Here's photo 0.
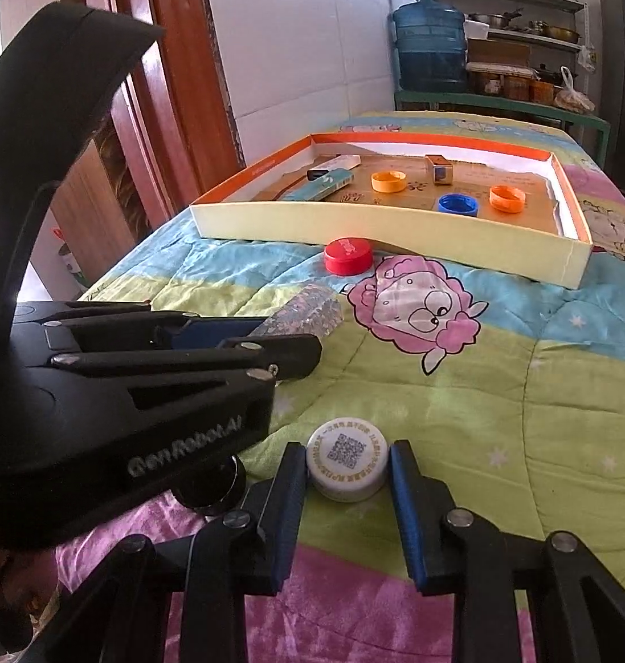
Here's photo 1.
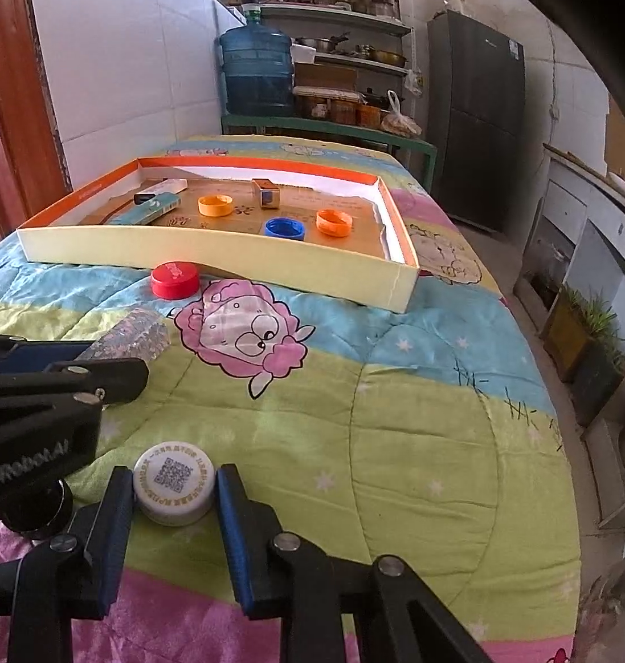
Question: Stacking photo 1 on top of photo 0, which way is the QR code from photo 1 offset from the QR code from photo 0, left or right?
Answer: Left.

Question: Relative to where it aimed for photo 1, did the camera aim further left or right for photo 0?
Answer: Left.

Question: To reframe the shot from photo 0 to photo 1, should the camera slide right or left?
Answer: Right.

